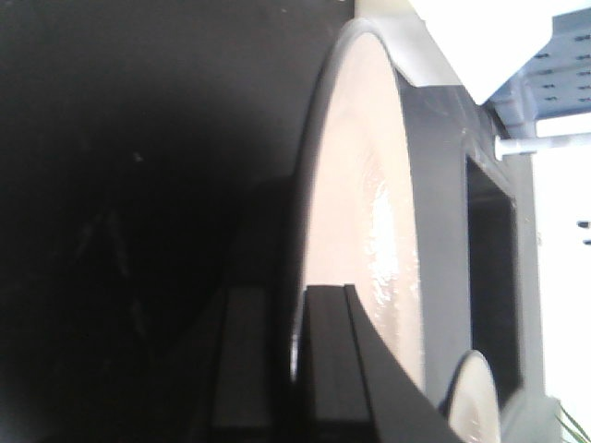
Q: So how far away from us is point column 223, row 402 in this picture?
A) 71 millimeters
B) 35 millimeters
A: A) 71 millimeters
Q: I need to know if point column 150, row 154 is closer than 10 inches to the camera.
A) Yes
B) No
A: A) Yes
